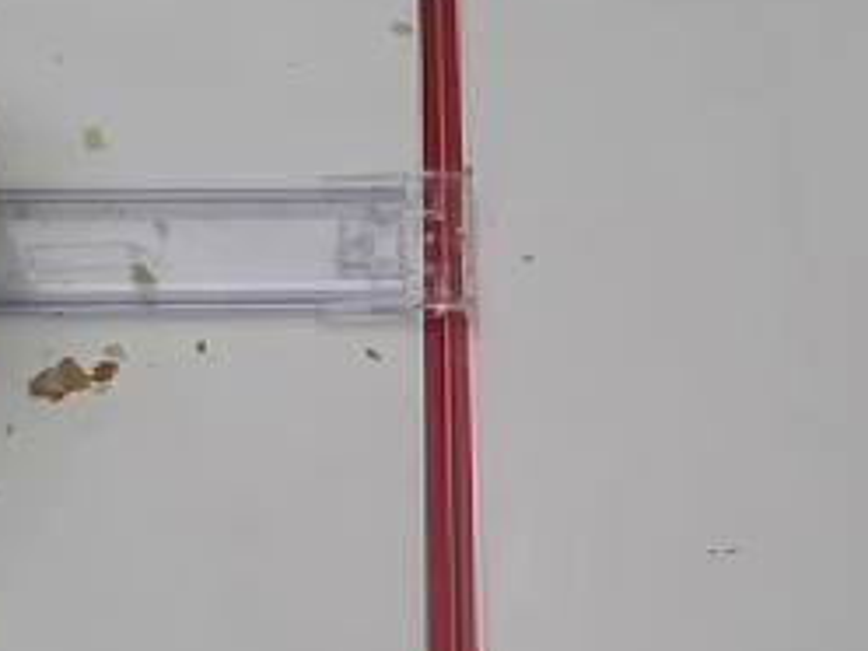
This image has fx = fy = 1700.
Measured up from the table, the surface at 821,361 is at 0.0 cm.
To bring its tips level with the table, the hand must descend 22.7 cm.
